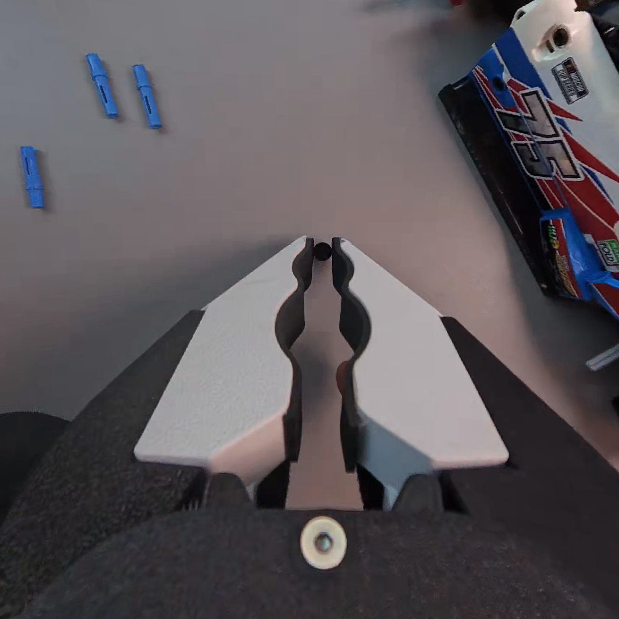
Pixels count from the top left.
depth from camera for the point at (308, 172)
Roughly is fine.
15 centimetres
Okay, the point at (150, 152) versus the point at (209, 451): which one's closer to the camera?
the point at (209, 451)
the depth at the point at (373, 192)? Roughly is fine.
15 centimetres
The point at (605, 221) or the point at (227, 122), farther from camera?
the point at (227, 122)
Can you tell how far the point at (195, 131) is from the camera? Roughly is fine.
15 centimetres
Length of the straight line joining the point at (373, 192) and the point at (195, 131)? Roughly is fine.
8 centimetres
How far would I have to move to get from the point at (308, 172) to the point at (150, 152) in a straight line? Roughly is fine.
6 centimetres
